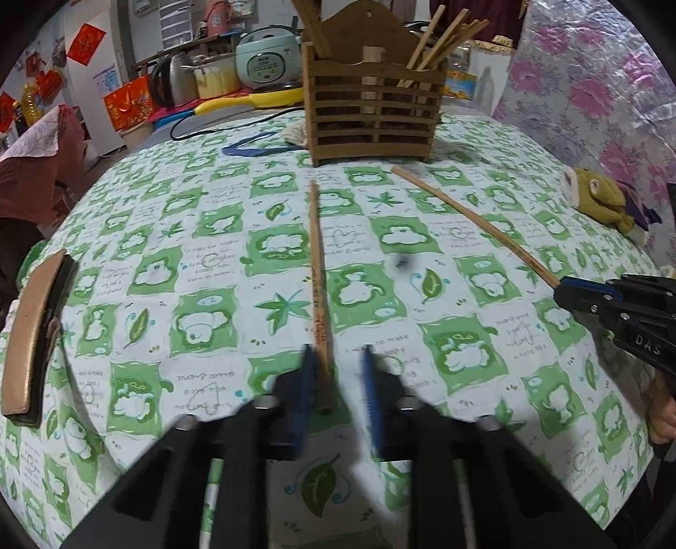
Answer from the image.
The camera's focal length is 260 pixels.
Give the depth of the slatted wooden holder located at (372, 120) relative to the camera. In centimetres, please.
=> 23.8 centimetres
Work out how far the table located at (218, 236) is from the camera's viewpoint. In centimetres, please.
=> 18.3 centimetres
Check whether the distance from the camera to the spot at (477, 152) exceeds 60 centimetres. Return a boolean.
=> false
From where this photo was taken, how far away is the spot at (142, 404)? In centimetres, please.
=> 9.7 centimetres
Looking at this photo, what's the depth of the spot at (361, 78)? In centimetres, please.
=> 20.1 centimetres
